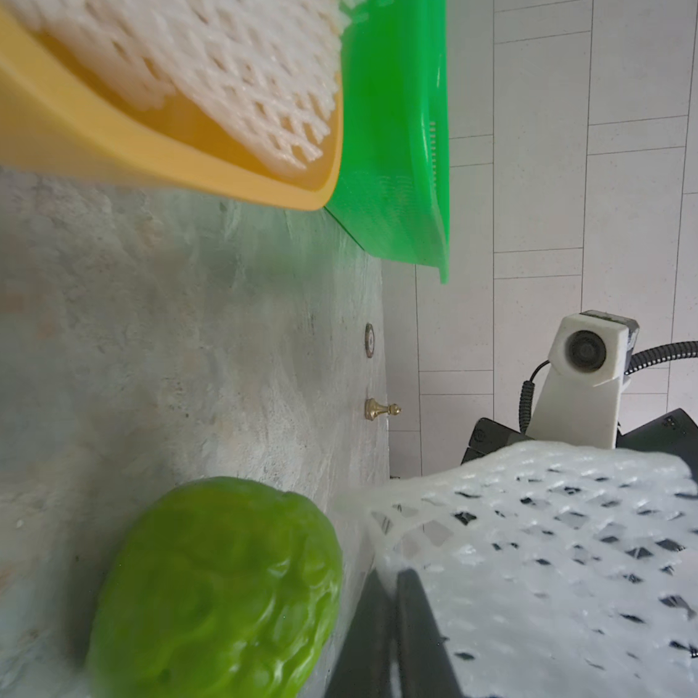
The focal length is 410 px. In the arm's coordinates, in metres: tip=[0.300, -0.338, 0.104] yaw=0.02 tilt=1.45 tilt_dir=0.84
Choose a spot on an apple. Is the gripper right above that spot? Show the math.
Apple: pixel (215, 585)
Where the gripper would land: (52, 571)
Offset right in the picture ≈ 0.006 m
Offset up in the picture ≈ -0.002 m
Picture right, in the arm's axes = (cos(yaw), sin(yaw)) = (cos(0.02), sin(0.02)) = (1.000, 0.020)
Picture up, in the arm's axes = (-sin(yaw), cos(yaw)) = (-0.020, 1.000)
Move = offset right * picture right + offset up * picture up = 0.006 * (1.000, 0.020) + (-0.002) * (-0.020, 1.000) = (0.006, -0.002) m
New position = tip + move = (0.300, -0.338) + (0.006, -0.002) = (0.306, -0.340) m
Distance to move = sqrt(0.006^2 + (-0.002)^2) = 0.006 m
Lined up (within 0.02 m)? 0.006 < 0.02, so yes
